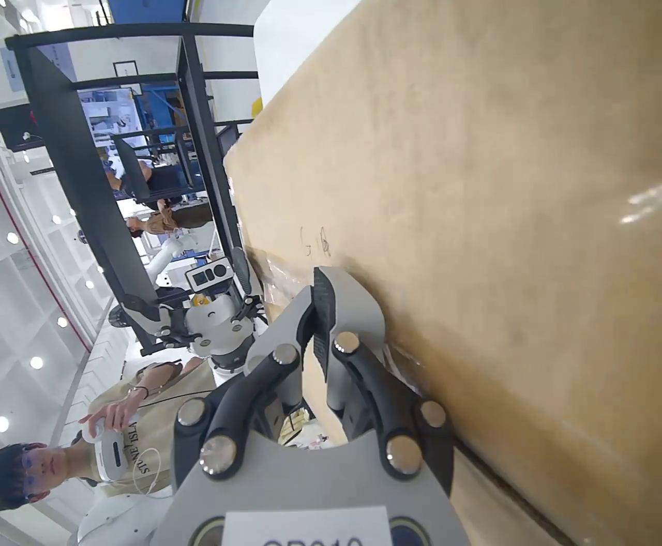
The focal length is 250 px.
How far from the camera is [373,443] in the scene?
2.43 inches

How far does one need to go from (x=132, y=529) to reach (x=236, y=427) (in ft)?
1.818

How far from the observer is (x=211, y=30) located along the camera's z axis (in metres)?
0.552

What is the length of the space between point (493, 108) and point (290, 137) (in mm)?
97

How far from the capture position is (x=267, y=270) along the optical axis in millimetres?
233

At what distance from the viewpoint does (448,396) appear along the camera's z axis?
83 millimetres

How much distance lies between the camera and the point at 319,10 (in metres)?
0.290

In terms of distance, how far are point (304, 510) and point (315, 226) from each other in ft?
0.348

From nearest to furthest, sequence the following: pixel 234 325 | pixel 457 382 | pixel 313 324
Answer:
pixel 457 382
pixel 313 324
pixel 234 325

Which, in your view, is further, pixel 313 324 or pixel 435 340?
pixel 313 324

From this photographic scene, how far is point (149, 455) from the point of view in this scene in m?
0.852

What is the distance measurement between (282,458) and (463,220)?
0.229 feet

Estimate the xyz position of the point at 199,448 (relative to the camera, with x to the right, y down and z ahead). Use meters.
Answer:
(-0.031, 0.044, 0.061)

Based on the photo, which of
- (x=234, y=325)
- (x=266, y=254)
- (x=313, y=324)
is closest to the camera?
(x=313, y=324)

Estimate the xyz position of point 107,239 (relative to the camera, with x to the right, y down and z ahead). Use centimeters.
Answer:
(-55.2, -8.7, 62.1)

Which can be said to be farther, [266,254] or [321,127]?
[266,254]

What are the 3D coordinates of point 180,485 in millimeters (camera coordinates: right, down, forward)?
(-32, 48, 55)

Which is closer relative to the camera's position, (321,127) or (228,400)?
(228,400)

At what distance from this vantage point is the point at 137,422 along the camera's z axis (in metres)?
0.887

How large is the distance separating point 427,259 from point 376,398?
0.042 meters

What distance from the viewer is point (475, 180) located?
5.4 cm

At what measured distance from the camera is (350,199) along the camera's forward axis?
97mm

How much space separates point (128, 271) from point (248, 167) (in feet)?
2.400
